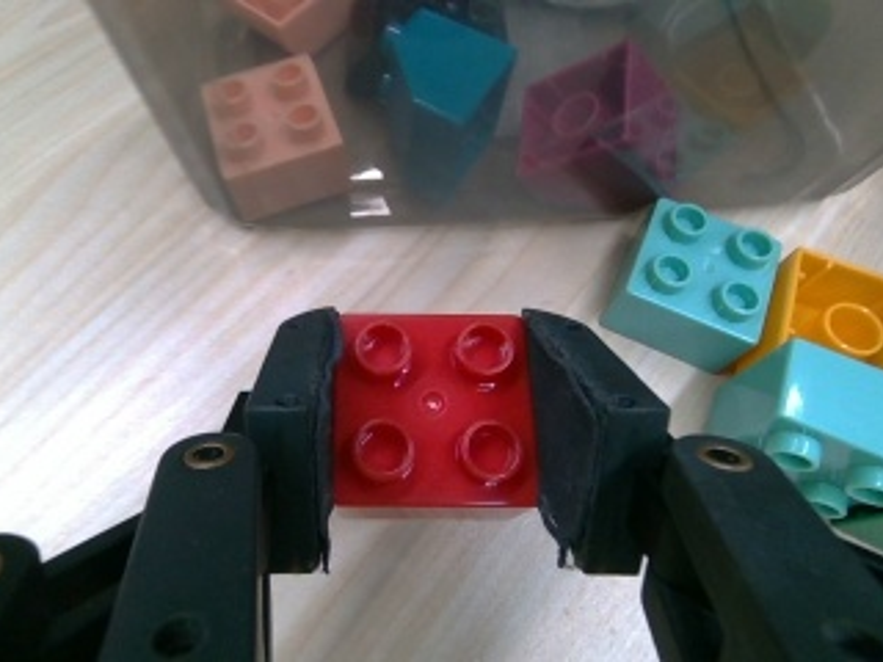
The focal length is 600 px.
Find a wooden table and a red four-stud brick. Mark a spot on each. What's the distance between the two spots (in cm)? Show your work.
Wooden table: pixel (1, 277), depth ≈ 16.6 cm
Red four-stud brick: pixel (429, 415), depth ≈ 9.4 cm
Offset across the image ≈ 11.6 cm
Depth offset = 16.6 − 9.4 = 7.2 cm
Total distance = √(offset across the image² + depth offset²) = √(11.6² + 7.2²) = 13.7 cm
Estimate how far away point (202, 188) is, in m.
0.16
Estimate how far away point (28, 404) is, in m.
0.15
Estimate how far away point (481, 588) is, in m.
0.13
